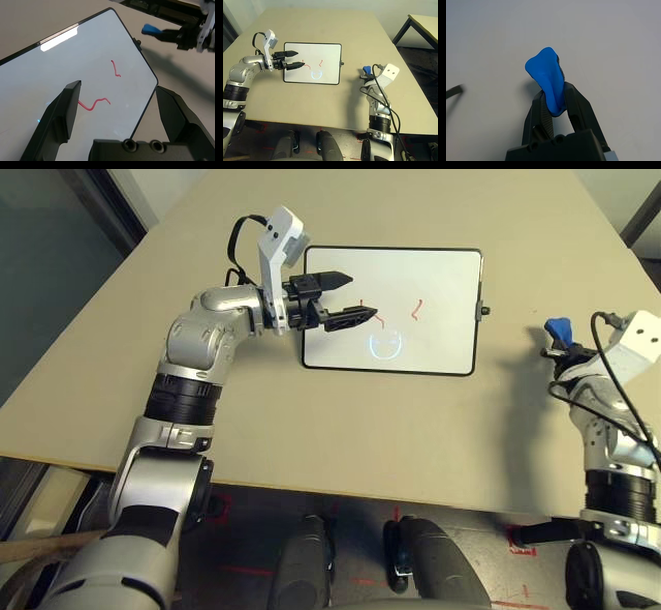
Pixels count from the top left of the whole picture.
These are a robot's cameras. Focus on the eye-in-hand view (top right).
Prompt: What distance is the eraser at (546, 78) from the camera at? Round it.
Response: 5 in

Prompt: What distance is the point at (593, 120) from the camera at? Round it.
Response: 3 in

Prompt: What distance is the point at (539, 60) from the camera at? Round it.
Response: 5 in

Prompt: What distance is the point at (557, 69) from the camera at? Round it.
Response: 5 in

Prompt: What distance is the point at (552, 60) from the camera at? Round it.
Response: 5 in

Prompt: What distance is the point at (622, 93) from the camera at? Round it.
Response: 7 in

